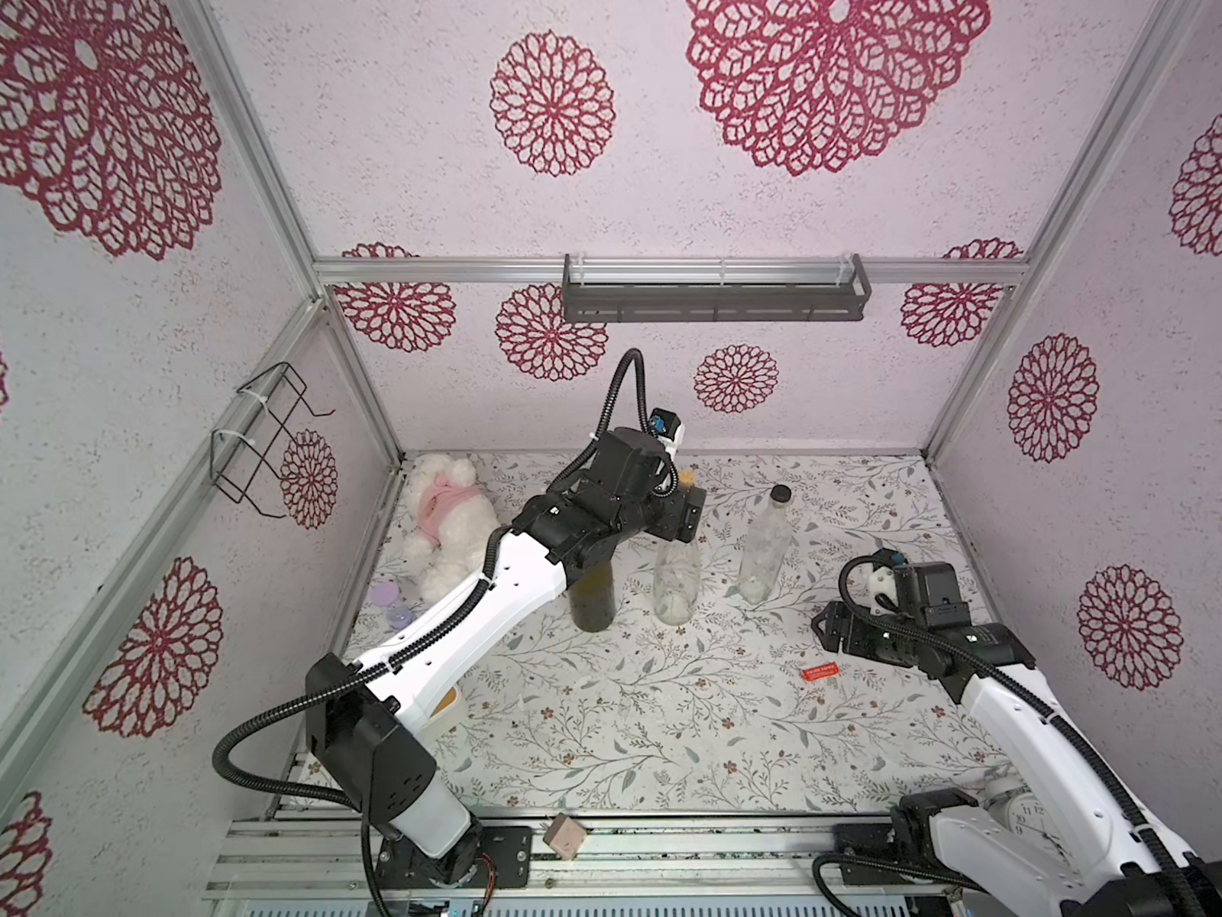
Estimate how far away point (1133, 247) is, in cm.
77.8
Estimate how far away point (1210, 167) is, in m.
0.67
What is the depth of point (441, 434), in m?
1.23
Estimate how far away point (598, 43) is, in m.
0.73
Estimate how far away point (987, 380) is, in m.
1.10
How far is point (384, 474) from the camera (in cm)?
126.1
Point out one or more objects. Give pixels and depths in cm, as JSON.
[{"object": "small wooden block", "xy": [566, 837], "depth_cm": 75.4}]
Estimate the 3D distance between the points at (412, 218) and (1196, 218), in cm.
105.8
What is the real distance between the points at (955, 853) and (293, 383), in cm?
106.7
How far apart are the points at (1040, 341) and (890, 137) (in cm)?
43.1
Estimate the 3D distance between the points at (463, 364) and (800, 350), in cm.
65.1
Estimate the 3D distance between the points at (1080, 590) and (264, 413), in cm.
123.8
